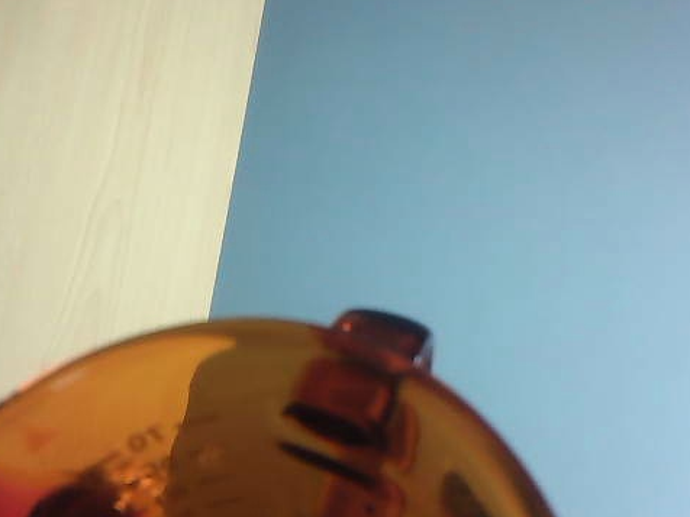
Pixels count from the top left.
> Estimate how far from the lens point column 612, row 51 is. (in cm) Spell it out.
Sixty centimetres.
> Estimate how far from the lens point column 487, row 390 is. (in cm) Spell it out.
Fifty-nine centimetres.
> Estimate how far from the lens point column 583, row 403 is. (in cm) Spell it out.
Fifty-seven centimetres.
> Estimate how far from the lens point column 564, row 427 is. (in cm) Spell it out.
Fifty-seven centimetres.
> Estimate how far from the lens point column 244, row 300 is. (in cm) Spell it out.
Sixty-five centimetres.
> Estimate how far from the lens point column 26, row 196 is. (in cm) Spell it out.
Thirty-nine centimetres.
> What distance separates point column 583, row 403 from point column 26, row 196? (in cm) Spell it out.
Forty-six centimetres.
